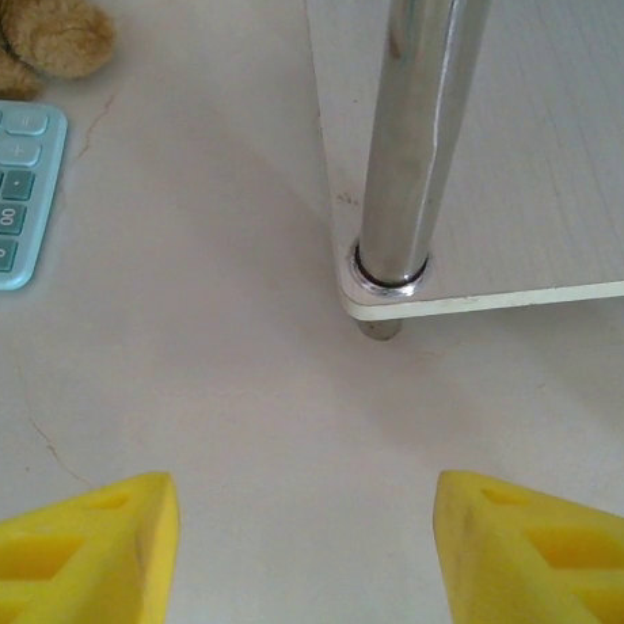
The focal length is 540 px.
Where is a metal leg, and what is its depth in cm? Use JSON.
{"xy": [438, 12], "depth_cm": 11.0}
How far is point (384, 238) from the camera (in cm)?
18.4
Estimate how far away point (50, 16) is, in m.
0.299
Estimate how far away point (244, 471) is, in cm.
23.9
